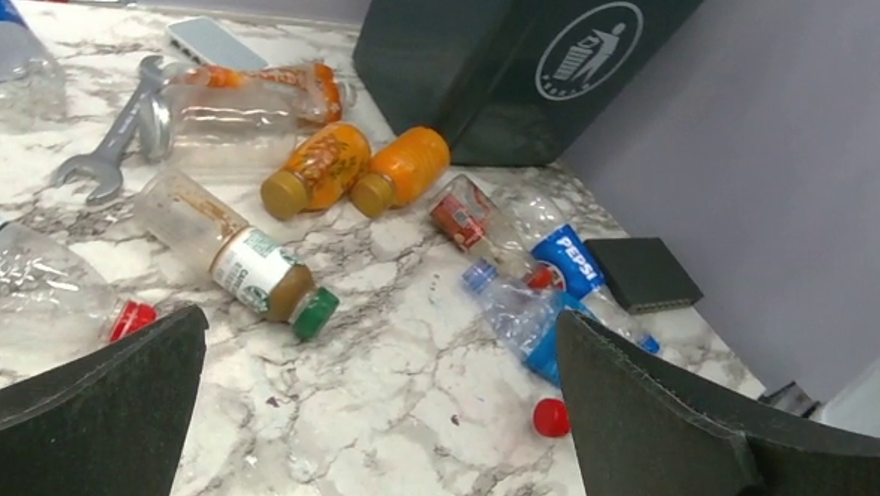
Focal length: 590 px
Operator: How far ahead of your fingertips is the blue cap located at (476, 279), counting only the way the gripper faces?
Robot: 26.6 centimetres
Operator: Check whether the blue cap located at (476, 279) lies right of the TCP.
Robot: Yes
